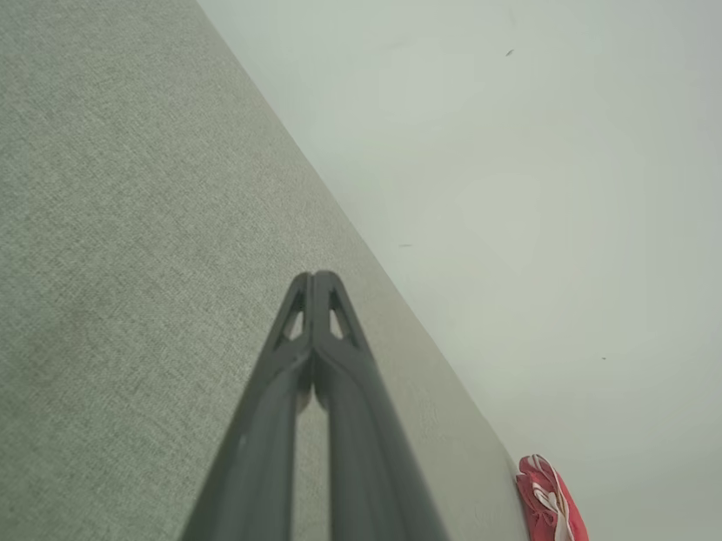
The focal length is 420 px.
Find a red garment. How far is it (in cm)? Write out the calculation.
Location: (560, 537)
Endpoints: (527, 520), (576, 508)
Span in pixels = sqrt((576 - 527)**2 + (520 - 508)**2) = 50 px
Physical span ~ 6.7 cm
Distance from the camera = focal length * physical span / span in pixels = 420 * 6.7 / 50 = 56.3 cm
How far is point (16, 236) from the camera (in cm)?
16.3
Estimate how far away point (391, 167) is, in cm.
62.0
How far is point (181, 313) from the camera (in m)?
0.21
